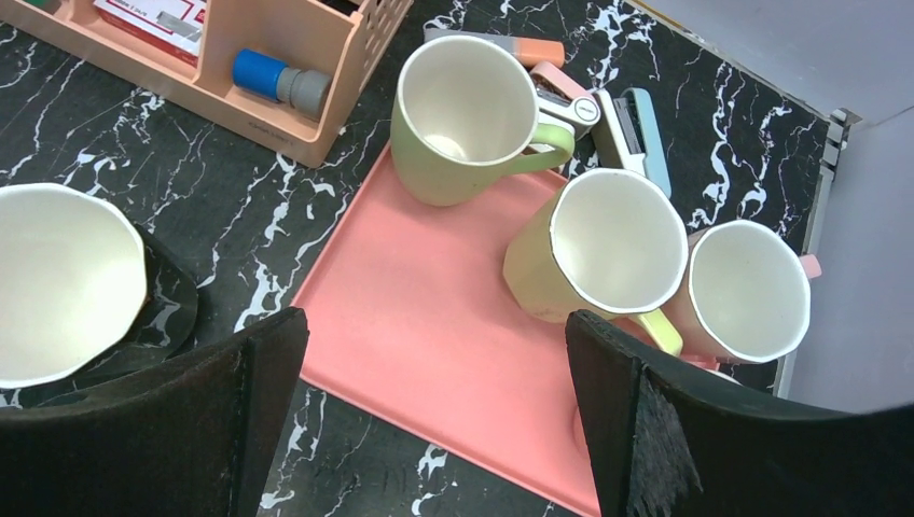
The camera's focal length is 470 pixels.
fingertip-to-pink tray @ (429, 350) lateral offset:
Left 0.01 m.
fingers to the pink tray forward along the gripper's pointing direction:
0.08 m.
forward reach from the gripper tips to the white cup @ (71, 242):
0.05 m.
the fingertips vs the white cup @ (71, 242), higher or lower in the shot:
Lower.
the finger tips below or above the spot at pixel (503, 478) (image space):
Above.
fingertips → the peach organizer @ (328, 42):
0.23 m.
